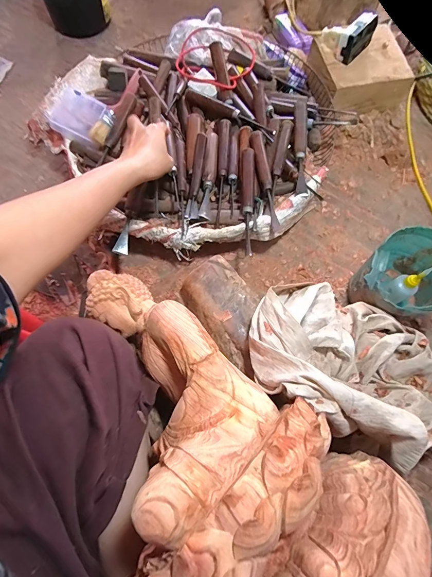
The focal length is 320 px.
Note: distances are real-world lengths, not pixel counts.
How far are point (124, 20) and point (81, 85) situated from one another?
1.170 feet

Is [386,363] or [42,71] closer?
[386,363]

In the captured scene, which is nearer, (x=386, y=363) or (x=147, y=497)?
(x=147, y=497)

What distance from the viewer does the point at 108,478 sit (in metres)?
0.29

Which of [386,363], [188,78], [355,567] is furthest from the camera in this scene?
[188,78]

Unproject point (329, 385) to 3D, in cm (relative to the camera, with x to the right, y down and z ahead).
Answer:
(11.3, 9.7, 31.5)

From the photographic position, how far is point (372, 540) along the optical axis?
21.4cm

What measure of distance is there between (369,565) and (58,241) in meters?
0.34

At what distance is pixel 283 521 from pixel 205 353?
0.14m

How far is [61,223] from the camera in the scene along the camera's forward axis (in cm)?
29.8

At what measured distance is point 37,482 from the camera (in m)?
0.28

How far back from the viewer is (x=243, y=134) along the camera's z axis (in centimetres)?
55.8

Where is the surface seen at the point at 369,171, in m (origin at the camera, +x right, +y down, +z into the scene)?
(0.292, -0.222, 0.599)

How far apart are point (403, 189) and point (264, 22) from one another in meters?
0.55

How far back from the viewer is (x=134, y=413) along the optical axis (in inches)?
12.62

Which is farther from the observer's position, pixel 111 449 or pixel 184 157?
pixel 184 157

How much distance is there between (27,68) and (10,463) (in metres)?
0.85

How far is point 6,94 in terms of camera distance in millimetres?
710

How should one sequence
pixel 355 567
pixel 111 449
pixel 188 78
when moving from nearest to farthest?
pixel 355 567, pixel 111 449, pixel 188 78

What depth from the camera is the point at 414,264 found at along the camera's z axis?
1.558 feet

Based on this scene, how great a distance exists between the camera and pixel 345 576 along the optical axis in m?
0.20

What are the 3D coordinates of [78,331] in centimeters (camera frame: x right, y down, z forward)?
(-13.4, 4.2, 30.7)

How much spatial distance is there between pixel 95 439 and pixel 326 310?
28.9cm
